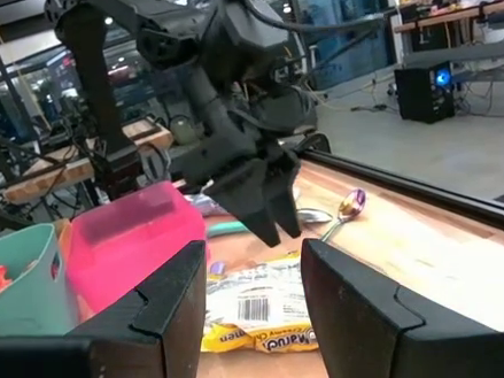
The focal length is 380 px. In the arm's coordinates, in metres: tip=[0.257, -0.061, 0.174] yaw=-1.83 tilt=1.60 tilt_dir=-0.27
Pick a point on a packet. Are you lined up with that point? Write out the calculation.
Packet: at (256, 319)
Going straight down, the gripper lands: below the picture
Gap right in the picture ≈ -0.034 m
Gap up in the picture ≈ 0.173 m
Picture right, in the arm's axes = (cos(yaw), sin(yaw)) = (cos(-1.83), sin(-1.83)) = (-0.256, -0.967)
Picture up, in the arm's axes = (-sin(yaw), cos(yaw)) = (0.967, -0.256)
Move = gap right × picture right + gap up × picture up = -0.034 × (-0.256, -0.967) + 0.173 × (0.967, -0.256) = (0.176, -0.011) m
New position = tip + move = (0.257, -0.061) + (0.176, -0.011) = (0.433, -0.072) m
Length of the move = √(0.176² + (-0.011)²) = 0.176 m
Lined up (within 0.02 m)? 0.176 ≥ 0.02, so no
